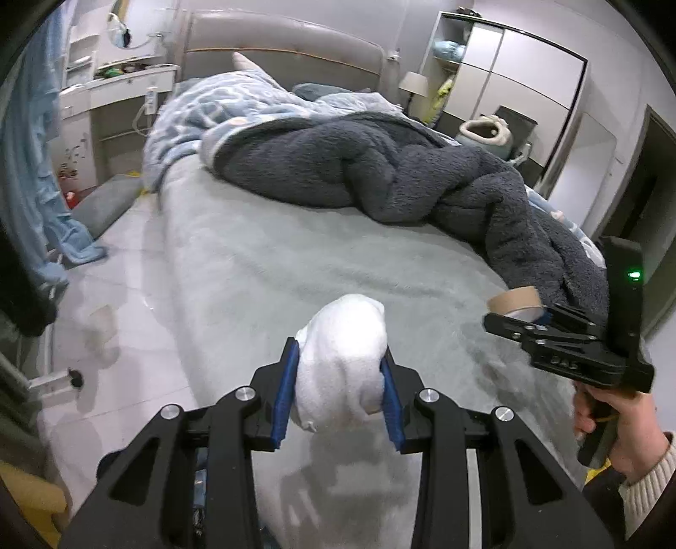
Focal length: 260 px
Need depth of the surface at (340, 167) from the camera. Use cm.
Approximately 34.4 cm.
Give a pixel on a white crumpled paper wad, and its distance along the optical axis in cm.
(344, 342), 10.2 cm
Is the camera closer to the surface at (156, 153) than to the surface at (168, 343)?
Yes.
